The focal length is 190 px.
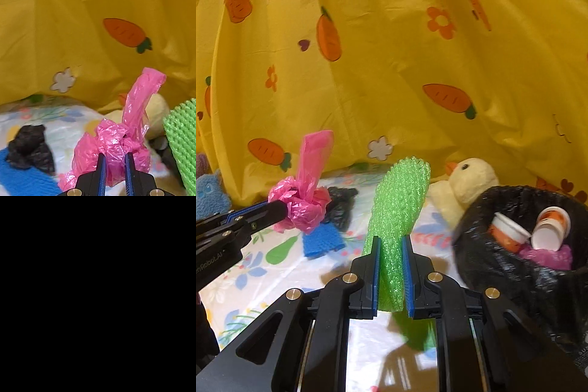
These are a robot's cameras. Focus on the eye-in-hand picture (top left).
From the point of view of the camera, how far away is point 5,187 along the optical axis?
25.3 cm

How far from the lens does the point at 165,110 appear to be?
1.571 ft

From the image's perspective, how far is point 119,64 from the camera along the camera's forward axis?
579 mm

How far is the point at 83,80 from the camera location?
0.48 metres

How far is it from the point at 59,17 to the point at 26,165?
30.8cm

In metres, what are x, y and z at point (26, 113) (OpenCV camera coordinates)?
(-0.176, 0.034, 0.430)

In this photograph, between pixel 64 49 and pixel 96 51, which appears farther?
pixel 96 51

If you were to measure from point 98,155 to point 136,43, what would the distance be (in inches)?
18.87

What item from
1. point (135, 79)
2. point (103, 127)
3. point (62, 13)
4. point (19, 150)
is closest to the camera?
point (103, 127)

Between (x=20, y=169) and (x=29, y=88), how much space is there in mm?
185

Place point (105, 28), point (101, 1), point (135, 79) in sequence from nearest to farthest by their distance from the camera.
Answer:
point (101, 1), point (105, 28), point (135, 79)

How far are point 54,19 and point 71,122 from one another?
0.23 meters

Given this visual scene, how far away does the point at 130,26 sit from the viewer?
0.49 meters

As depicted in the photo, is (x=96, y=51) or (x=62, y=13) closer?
(x=62, y=13)

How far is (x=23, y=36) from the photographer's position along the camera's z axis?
12.70 inches

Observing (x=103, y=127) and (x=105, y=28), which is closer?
(x=103, y=127)

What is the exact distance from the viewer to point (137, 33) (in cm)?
51.1

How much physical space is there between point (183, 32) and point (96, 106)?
13.73 inches

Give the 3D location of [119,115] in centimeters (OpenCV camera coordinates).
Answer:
(5.9, 4.8, 49.7)

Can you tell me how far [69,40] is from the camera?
0.42 metres

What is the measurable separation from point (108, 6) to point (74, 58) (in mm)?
172

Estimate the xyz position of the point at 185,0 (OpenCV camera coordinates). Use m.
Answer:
(0.218, -0.260, 0.394)

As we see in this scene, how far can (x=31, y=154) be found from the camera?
0.962 ft
